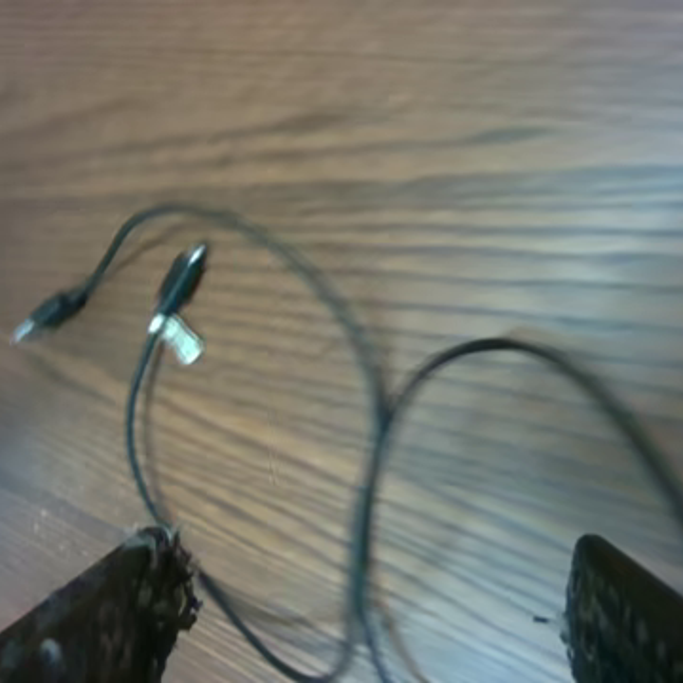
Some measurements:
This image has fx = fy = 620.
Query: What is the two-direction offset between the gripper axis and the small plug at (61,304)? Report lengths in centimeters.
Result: 15.0 cm to the left and 3.2 cm down
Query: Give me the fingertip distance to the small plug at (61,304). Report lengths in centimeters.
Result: 24.4 cm
